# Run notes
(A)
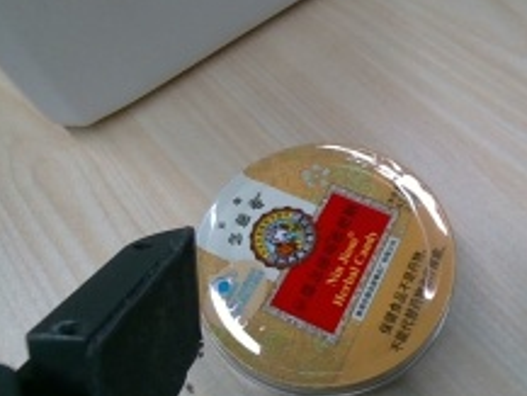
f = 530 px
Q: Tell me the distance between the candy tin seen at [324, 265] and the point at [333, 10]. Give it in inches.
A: 4.9 in
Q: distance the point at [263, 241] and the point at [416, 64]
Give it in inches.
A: 4.0 in
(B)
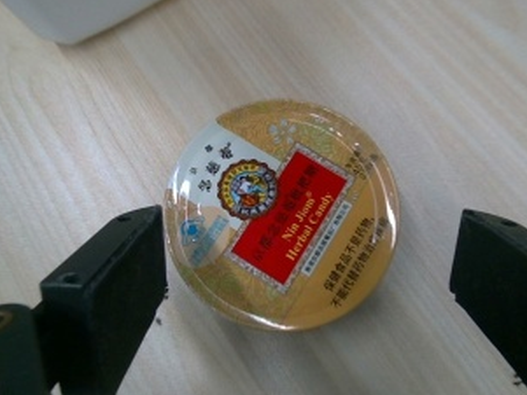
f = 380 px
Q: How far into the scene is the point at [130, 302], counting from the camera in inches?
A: 3.0 in
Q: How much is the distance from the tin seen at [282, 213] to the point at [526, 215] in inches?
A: 3.7 in
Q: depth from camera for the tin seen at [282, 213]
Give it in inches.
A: 4.4 in
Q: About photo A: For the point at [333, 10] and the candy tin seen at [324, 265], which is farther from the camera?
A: the point at [333, 10]
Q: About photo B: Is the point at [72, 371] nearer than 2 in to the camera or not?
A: no
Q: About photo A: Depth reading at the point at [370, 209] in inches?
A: 5.6 in
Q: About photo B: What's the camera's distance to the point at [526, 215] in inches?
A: 5.4 in
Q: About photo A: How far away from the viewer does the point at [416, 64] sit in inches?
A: 7.8 in
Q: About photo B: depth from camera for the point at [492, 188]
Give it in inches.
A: 5.5 in
